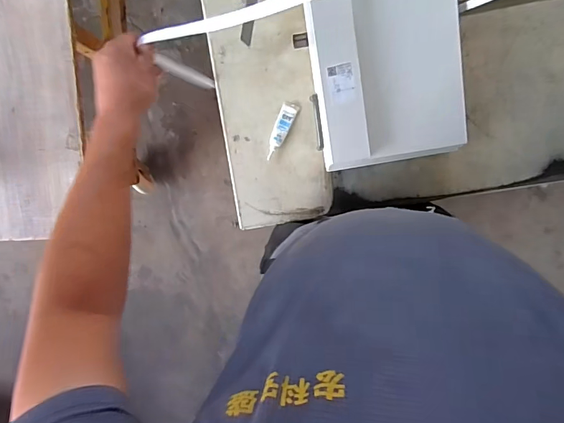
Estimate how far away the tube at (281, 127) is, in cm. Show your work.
Edge pixels: (296, 102), (267, 160)
True span ≈ 11.3 cm
Span in pixels = sqrt((296 - 267)^2 + (160 - 102)^2) = 65 px
Focal length ≈ 400 px
Depth = focal length * true span / span in pixels = 400 * 11.3 / 65 = 69.5 cm
